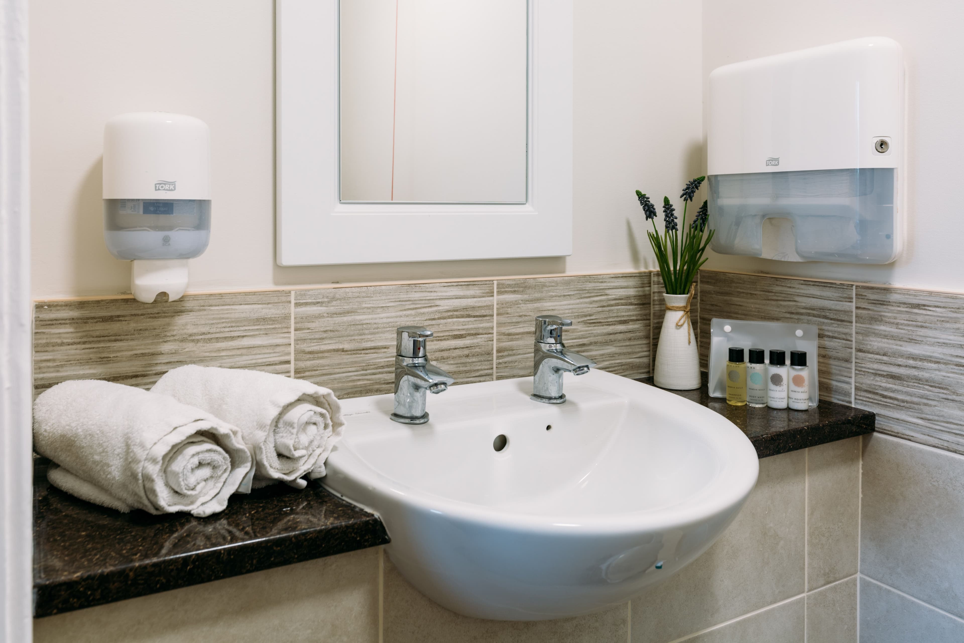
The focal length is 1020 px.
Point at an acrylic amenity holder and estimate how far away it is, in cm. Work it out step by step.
Position in the image: (760, 340)
Endpoints: (710, 347), (816, 348)
Span in pixels = √((816 - 710)² + (348 - 347)²) = 106 px
Real span ≈ 14.0 cm
Distance = focal length × real span / span in pixels = 1020 × 14.0 / 106 = 134.7 cm
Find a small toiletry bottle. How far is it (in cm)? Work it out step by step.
Position in the image: (777, 380)
Endpoints: (776, 408), (777, 350)
Span in pixels = √((777 - 776)² + (408 - 350)²) = 58 px
Real span ≈ 7.4 cm
Distance = focal length × real span / span in pixels = 1020 × 7.4 / 58 = 130.1 cm
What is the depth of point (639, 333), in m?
1.456
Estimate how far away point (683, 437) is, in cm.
116.4
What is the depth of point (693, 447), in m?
1.143
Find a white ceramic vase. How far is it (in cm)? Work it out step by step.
Position in the image: (677, 350)
Endpoints: (676, 295), (678, 389)
Span in pixels = √((678 - 676)² + (389 - 295)²) = 94 px
Real span ≈ 12.9 cm
Distance = focal length × real span / span in pixels = 1020 × 12.9 / 94 = 140.0 cm
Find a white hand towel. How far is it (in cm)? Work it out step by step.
Position in the image: (138, 449)
Endpoints: (34, 420), (244, 476)
Span in pixels = √((244 - 34)² + (476 - 420)²) = 217 px
Real span ≈ 20.3 cm
Distance = focal length × real span / span in pixels = 1020 × 20.3 / 217 = 95.4 cm
